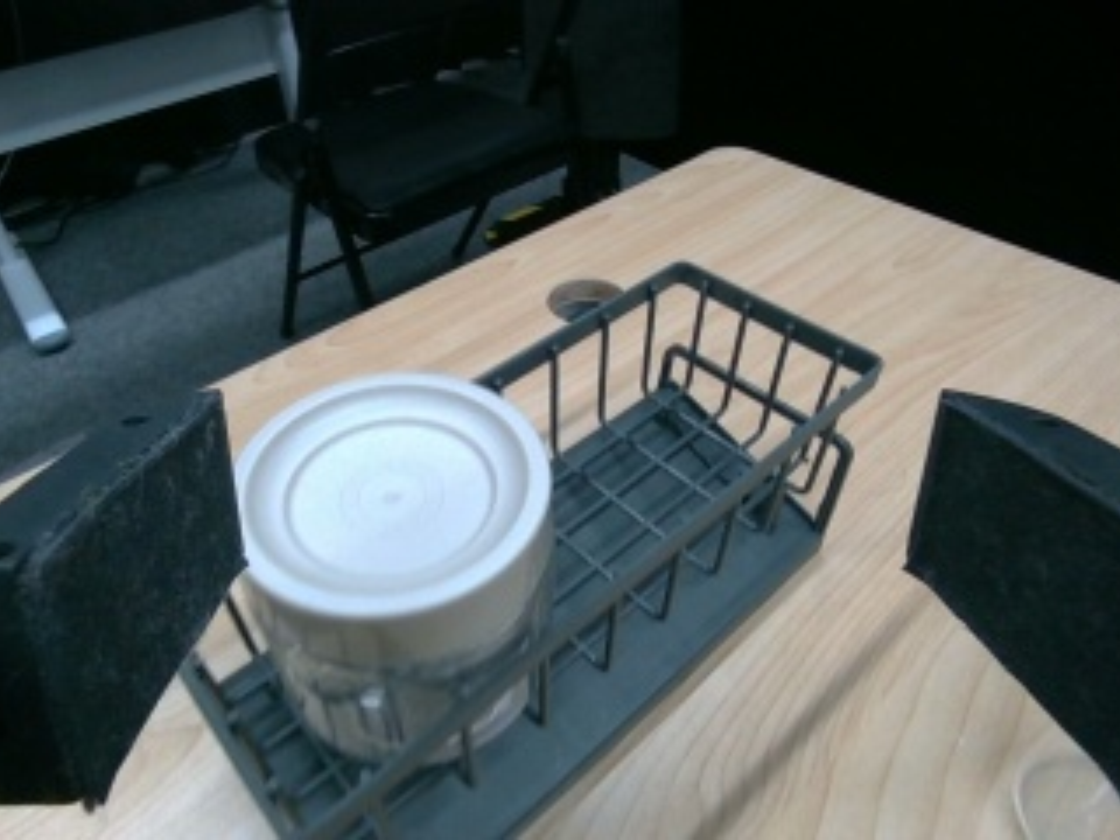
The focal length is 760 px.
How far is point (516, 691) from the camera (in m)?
0.205
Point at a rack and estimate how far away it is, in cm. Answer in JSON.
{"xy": [670, 554], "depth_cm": 21.0}
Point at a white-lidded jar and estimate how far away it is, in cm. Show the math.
Pixel: (393, 474)
Endpoints: (379, 375), (425, 725)
Apparent size = sqrt((425 - 379)**2 + (725 - 375)**2) = 353 px
Physical size ~ 9.0 cm
Depth = focal length * physical size / apparent size = 760 * 9.0 / 353 = 19.4 cm
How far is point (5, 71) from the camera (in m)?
1.504
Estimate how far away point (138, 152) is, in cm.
201.4
